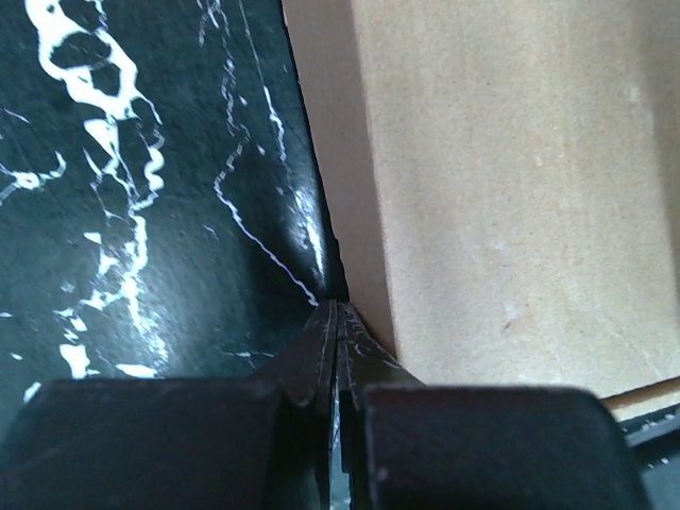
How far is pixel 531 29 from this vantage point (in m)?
0.100

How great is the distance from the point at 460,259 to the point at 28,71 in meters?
0.140

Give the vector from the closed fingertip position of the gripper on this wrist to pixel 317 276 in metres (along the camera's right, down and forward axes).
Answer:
(-0.007, -0.013, 0.001)

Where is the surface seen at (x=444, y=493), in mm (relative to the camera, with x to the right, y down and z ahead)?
(7, 16, 29)

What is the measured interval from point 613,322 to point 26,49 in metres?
0.193

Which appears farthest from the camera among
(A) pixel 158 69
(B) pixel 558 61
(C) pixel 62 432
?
(A) pixel 158 69

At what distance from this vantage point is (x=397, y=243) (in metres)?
0.102

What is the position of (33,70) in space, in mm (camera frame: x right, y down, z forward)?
(-94, -58, 126)

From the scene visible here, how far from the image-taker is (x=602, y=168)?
0.110 metres

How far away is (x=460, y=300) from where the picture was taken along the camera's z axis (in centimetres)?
10.8

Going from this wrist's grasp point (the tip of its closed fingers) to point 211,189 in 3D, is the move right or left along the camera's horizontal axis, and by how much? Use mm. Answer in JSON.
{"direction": "left", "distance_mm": 42}

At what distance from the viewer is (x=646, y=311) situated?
0.401ft

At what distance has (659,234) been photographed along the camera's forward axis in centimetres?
11.9

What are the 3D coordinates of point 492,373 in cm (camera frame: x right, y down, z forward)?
(4.2, 3.2, 11.4)

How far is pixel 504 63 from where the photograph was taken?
3.93 inches

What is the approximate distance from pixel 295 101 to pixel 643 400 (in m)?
0.147

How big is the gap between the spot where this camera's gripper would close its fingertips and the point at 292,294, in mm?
17

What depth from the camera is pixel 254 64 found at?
0.453 ft

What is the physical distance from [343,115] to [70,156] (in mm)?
89

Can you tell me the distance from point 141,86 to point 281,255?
0.071 m

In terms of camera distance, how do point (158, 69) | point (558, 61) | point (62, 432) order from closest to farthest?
point (62, 432), point (558, 61), point (158, 69)

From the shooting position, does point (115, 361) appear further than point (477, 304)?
Yes

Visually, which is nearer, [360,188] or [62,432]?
[62,432]

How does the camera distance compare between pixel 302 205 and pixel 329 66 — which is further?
pixel 302 205

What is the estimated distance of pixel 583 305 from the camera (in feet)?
0.382

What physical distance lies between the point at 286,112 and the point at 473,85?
6.7 cm

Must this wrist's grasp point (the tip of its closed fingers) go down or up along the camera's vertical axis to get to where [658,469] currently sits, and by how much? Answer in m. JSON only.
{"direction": "down", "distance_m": 0.079}
